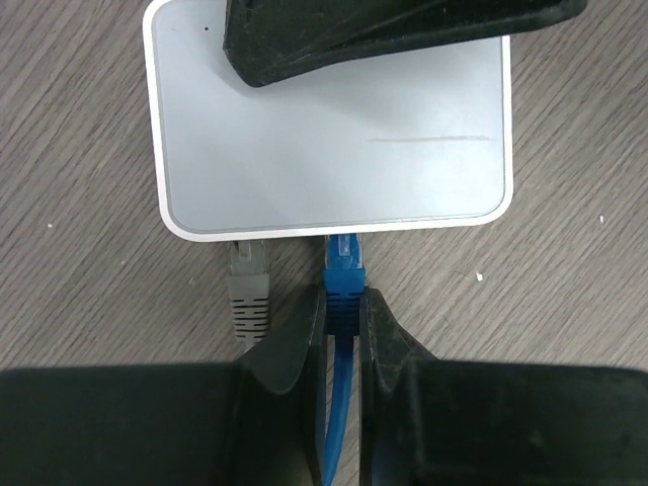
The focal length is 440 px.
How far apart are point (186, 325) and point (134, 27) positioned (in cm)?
9.8

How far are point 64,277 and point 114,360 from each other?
3.3 cm

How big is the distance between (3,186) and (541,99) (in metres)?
0.181

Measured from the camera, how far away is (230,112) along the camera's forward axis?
0.402 ft

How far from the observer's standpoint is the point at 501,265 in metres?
0.153

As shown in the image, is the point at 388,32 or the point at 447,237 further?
the point at 447,237

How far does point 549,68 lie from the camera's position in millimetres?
145

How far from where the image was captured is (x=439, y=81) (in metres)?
0.123

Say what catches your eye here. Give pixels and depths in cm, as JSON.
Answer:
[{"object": "blue plug", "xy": [342, 267], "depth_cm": 13.6}, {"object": "white switch", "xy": [335, 153], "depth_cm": 12.4}, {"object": "grey plug", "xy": [248, 278], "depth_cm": 15.0}]

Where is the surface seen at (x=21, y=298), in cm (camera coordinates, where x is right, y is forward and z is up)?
(-10.0, 15.0, -1.8)

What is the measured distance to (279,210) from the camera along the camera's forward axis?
12.7 cm

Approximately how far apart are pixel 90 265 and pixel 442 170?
0.118 meters

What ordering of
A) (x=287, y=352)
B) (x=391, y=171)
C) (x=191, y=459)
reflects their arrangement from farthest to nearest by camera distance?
(x=391, y=171)
(x=287, y=352)
(x=191, y=459)

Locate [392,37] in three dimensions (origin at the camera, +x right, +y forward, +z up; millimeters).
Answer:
(15, 91, 43)

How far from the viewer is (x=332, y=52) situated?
10.0cm

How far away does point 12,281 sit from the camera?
0.490ft

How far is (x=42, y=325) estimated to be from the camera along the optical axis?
5.95 inches

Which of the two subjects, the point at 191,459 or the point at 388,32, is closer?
the point at 191,459
